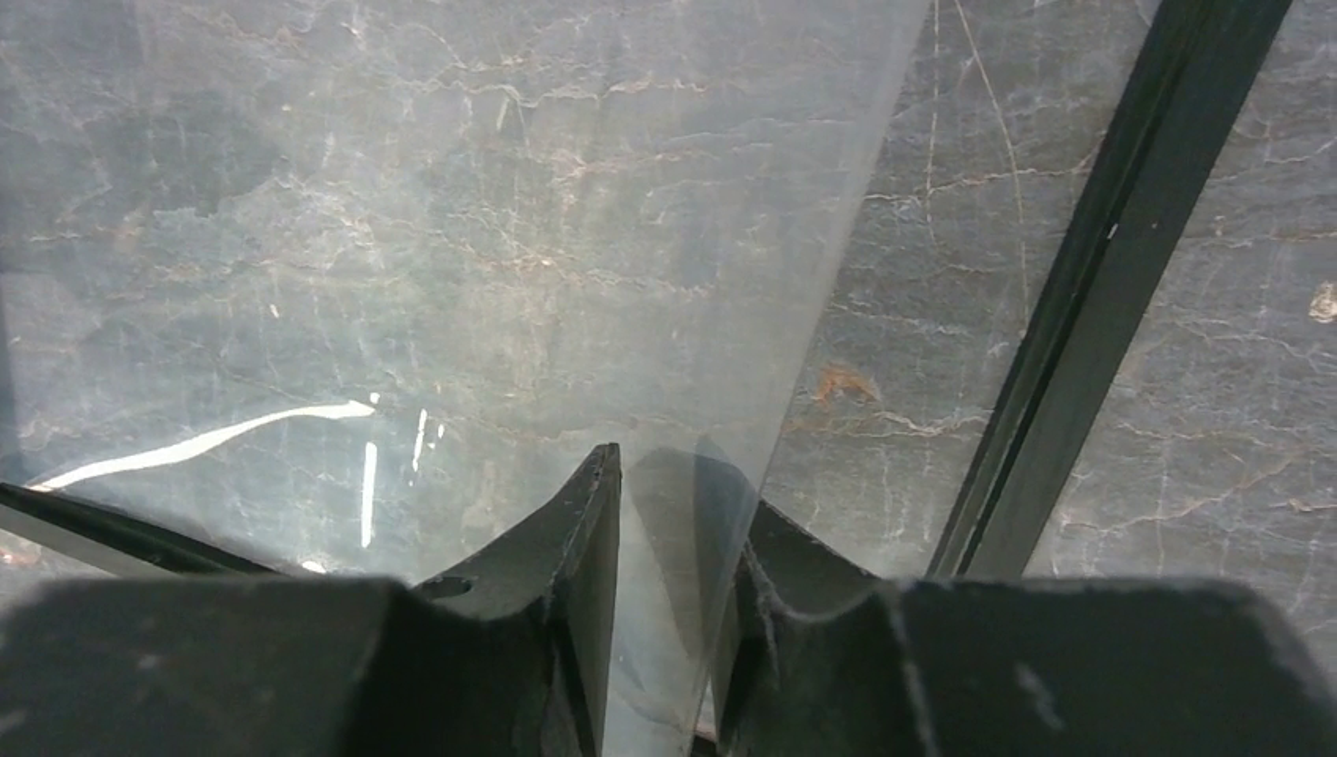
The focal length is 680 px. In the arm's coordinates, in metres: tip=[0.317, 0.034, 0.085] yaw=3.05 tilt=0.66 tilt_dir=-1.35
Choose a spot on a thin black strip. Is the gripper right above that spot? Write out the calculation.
Thin black strip: at (1210, 38)
Spot straight below the gripper: (716, 371)
Error right in the image ≈ 0.122 m
Error up in the image ≈ 0.093 m
Image right, in the arm's axes = (cos(yaw), sin(yaw)) = (cos(3.05), sin(3.05)) = (-0.996, 0.091)
Image up, in the arm's axes = (-sin(yaw), cos(yaw)) = (-0.091, -0.996)
Move = error right * image right + error up * image up = 0.122 * (-0.996, 0.091) + 0.093 * (-0.091, -0.996) = (-0.130, -0.082) m
New position = tip + move = (0.317, 0.034) + (-0.130, -0.082) = (0.187, -0.048) m
Distance to move = sqrt((-0.130)^2 + (-0.082)^2) = 0.154 m
Lined up (within 0.02 m)? 0.154 >= 0.02, so no
